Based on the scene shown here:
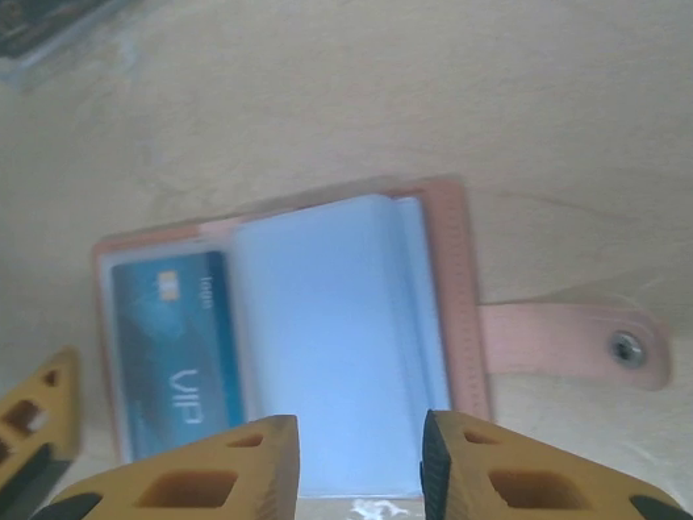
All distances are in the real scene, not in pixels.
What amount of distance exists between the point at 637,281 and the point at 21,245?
26.1 centimetres

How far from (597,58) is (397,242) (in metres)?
0.08

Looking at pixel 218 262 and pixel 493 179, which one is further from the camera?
pixel 218 262

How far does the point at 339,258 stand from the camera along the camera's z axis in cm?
17.3

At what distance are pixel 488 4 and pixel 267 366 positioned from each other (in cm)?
14.2

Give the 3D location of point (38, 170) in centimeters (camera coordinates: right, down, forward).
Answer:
(-14.3, -4.2, 24.3)

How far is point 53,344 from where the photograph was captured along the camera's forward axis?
24.4cm

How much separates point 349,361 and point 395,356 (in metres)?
0.02

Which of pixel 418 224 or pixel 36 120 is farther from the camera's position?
pixel 36 120

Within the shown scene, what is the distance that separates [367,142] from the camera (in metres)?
0.18

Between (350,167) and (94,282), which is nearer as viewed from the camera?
(350,167)

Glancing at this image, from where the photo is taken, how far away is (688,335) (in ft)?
0.47

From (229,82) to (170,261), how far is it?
7.3 centimetres

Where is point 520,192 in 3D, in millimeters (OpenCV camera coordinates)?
(54, -21, 159)

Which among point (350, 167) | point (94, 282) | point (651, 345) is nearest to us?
point (651, 345)

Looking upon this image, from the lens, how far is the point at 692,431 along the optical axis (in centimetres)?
14.4

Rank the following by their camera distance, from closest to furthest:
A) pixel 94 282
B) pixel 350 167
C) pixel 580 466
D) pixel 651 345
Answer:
1. pixel 580 466
2. pixel 651 345
3. pixel 350 167
4. pixel 94 282

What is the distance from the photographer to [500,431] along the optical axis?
0.08 m

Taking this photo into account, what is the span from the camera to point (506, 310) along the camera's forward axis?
0.531 ft

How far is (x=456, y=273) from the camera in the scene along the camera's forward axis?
6.63 inches

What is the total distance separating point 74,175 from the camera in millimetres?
234

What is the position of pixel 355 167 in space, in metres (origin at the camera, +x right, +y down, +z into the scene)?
(0.003, -0.032, 0.181)

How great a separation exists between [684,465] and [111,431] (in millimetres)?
219
